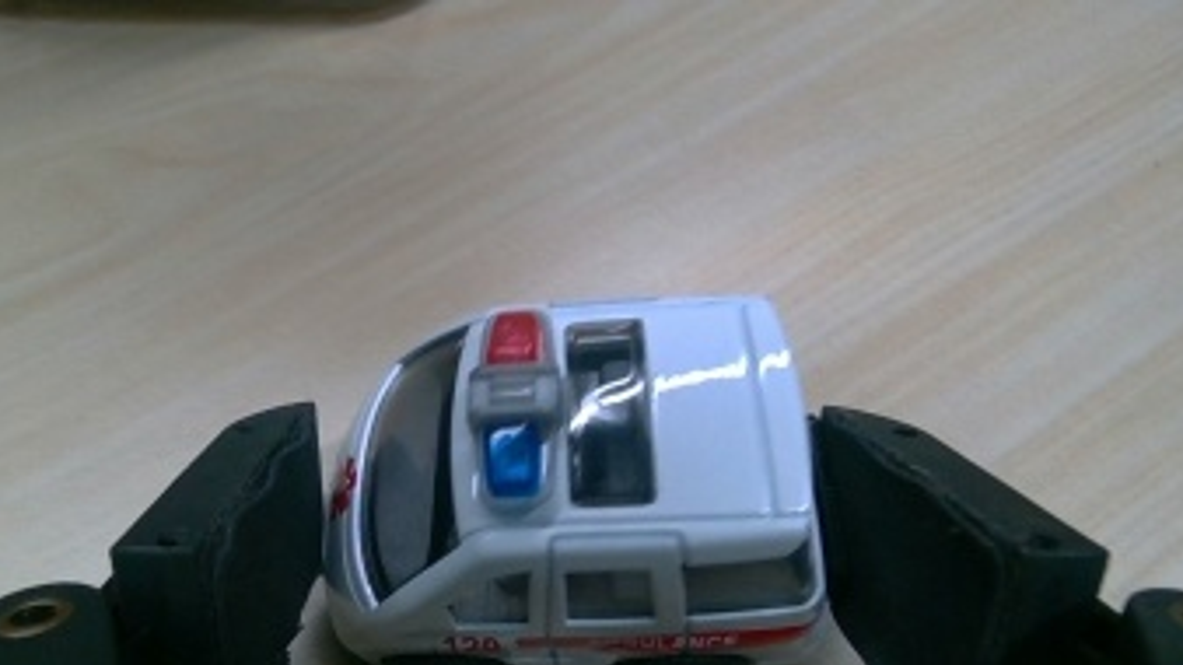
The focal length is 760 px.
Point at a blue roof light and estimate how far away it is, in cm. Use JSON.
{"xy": [512, 442], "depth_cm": 8.2}
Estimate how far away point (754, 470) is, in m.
0.082
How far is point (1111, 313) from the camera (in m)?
0.134
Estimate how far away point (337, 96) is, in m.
0.166
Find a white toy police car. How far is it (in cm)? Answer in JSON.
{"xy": [572, 516], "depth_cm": 8.0}
